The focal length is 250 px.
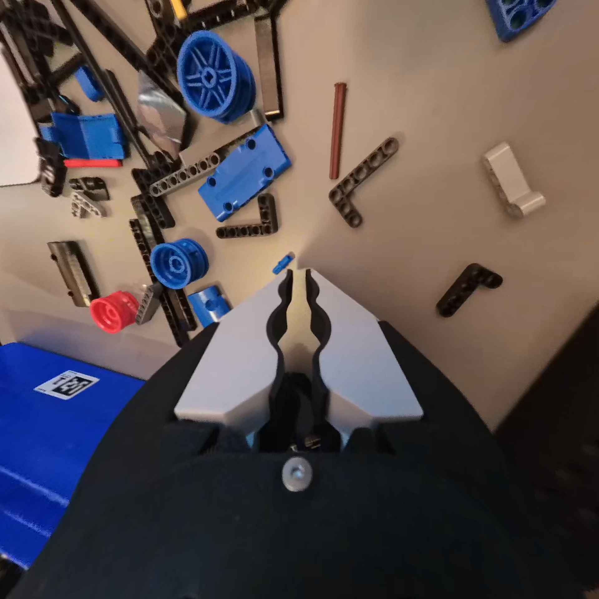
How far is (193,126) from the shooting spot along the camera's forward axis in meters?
0.144

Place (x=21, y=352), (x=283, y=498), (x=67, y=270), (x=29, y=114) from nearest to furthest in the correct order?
(x=283, y=498), (x=29, y=114), (x=67, y=270), (x=21, y=352)

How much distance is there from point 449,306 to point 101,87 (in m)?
0.234

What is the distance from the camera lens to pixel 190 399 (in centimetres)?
6.7

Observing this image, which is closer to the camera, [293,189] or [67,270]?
[293,189]

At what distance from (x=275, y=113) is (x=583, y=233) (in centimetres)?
15.4

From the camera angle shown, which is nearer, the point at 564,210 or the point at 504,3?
the point at 504,3

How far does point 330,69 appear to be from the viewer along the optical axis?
11.7 centimetres

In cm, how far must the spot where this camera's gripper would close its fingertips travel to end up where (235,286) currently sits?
5.3

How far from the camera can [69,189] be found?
0.187m

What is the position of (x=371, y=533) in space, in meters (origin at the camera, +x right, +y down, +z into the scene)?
(0.012, 0.039, 0.042)

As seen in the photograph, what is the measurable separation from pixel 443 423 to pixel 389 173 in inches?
4.49

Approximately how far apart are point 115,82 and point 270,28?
0.326 ft

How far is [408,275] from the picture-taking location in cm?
14.2

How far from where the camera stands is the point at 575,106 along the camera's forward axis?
0.099m

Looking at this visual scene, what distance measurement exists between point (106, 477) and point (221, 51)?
0.523ft

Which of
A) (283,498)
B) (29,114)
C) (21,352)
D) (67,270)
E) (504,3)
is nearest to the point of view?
(283,498)

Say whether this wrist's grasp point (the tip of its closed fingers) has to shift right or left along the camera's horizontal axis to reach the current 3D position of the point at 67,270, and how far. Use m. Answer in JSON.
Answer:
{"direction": "left", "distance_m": 0.191}

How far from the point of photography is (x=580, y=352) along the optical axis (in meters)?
0.124

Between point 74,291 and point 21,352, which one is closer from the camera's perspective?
point 74,291

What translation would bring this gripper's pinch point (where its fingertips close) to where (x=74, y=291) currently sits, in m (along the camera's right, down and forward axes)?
(-0.192, 0.009, 0.062)

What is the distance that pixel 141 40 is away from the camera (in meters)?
0.134

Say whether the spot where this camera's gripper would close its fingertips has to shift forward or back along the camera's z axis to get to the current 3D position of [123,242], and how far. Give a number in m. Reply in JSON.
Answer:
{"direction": "forward", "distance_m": 0.041}

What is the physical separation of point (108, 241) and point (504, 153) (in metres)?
0.252

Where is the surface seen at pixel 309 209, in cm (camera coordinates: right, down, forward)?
(0.5, -5.2, 14.4)

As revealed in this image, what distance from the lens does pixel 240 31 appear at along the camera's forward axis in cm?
12.1

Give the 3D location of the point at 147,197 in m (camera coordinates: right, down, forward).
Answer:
(-0.098, -0.066, 0.162)
